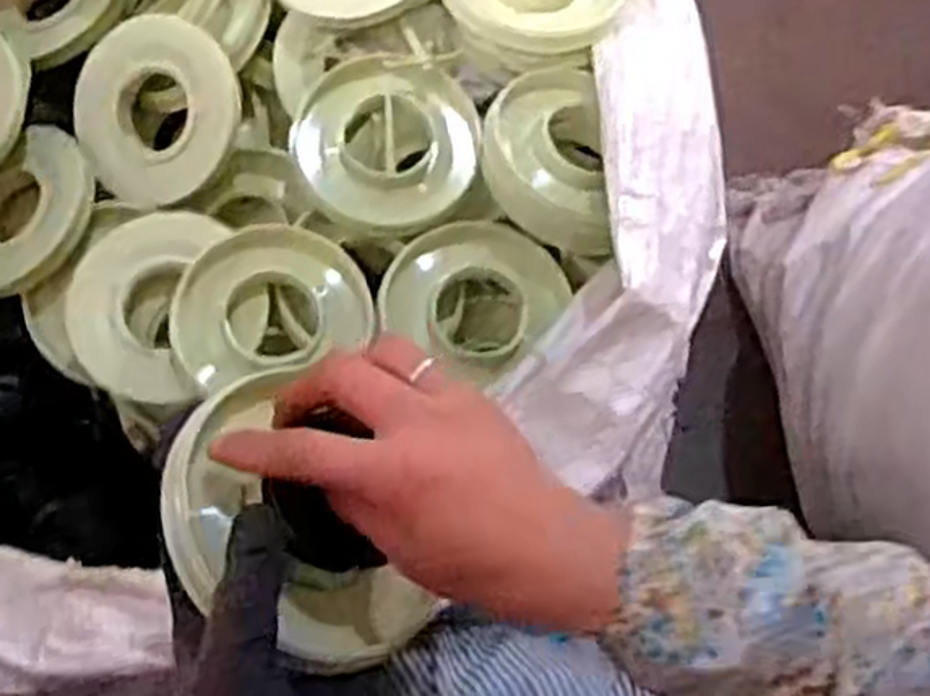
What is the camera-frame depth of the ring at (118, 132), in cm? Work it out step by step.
Edges: (157, 13), (157, 207)
True size parallel to the image plane ≈ 13.8 cm
Size in pixels = 207 - 13 = 194 px
Focal length ≈ 1140 px
Distance = focal length · true size / size in pixels = 1140 · 13.8 / 194 = 81.1 cm
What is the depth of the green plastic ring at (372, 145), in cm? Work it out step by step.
Edges: (288, 145), (479, 145)
True size parallel to the image plane ≈ 13.3 cm
Size in pixels = 479 - 288 = 191 px
Distance = focal length · true size / size in pixels = 1140 · 13.3 / 191 = 79.4 cm
